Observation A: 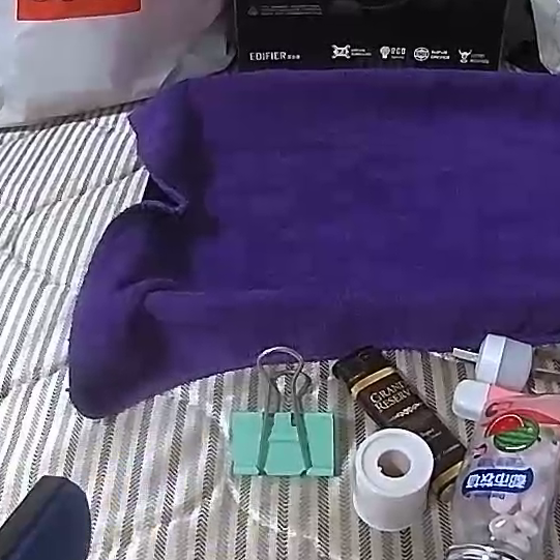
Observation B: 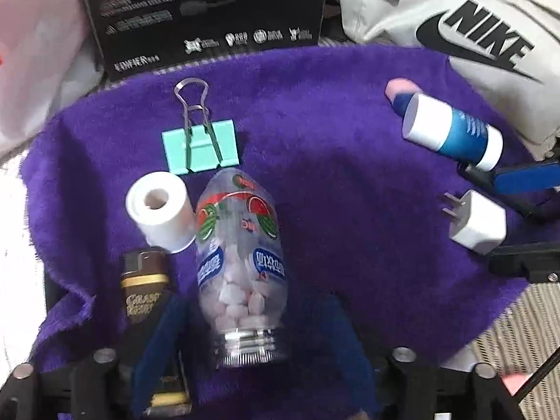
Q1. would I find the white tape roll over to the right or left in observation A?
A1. right

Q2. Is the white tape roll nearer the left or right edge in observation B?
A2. left

